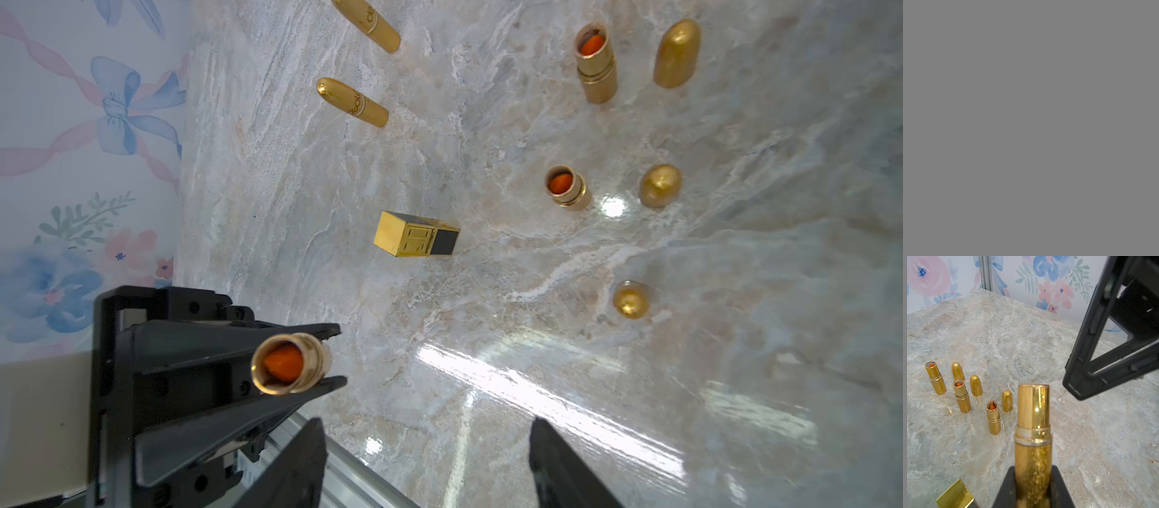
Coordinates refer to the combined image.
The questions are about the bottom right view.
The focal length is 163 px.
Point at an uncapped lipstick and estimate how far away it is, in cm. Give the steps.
Position in the image: (1033, 458)
Endpoints: (1014, 452), (1052, 452)
Size in pixels = 1052 - 1014 = 38 px
True size: about 1.7 cm
Distance = focal length * true size / size in pixels = 163 * 1.7 / 38 = 7.3 cm
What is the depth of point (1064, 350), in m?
0.428
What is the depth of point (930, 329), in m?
0.438
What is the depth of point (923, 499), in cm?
19.5
